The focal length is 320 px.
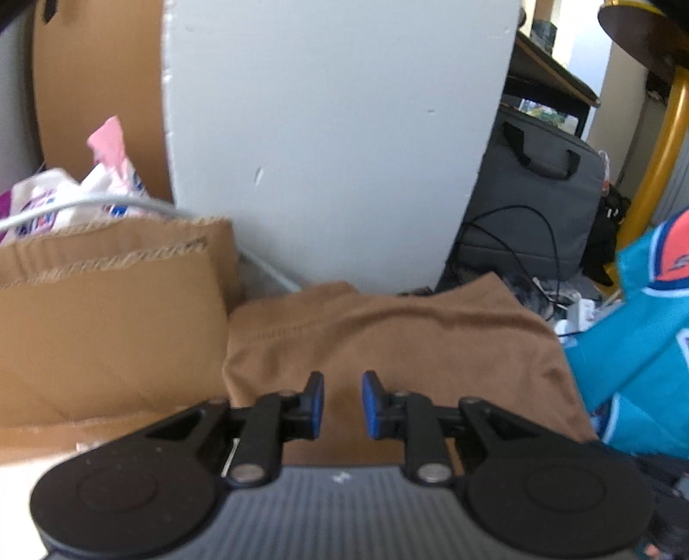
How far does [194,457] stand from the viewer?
0.205 ft

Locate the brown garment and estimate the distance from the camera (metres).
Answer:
(400,344), 0.236 metres

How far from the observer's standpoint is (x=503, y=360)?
25.4 centimetres

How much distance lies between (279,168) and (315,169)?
0.03 meters

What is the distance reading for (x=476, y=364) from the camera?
242mm

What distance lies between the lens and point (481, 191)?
20.51 inches

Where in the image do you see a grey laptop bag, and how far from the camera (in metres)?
[538, 206], 0.543 metres

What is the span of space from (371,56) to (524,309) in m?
0.27

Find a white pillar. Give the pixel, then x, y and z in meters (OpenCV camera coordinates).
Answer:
(336, 138), at (-0.003, -0.108, 0.197)

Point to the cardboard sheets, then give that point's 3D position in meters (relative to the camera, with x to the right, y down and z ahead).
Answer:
[107, 310], at (-0.153, 0.008, 0.169)

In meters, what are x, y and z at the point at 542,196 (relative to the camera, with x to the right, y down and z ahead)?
(0.409, -0.207, 0.531)

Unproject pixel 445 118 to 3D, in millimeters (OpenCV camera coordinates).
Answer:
(84, -142, 215)

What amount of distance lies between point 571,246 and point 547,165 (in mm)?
226

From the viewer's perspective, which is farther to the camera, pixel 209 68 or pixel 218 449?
pixel 209 68

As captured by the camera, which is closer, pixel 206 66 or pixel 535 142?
pixel 206 66

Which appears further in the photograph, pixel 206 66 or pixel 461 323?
pixel 461 323

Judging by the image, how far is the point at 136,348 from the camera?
20.7 cm

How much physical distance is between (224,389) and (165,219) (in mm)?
178

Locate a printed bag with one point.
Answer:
(56, 197)

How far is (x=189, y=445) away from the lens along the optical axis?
0.219 feet

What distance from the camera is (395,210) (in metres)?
0.26

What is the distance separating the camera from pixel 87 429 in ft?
0.86
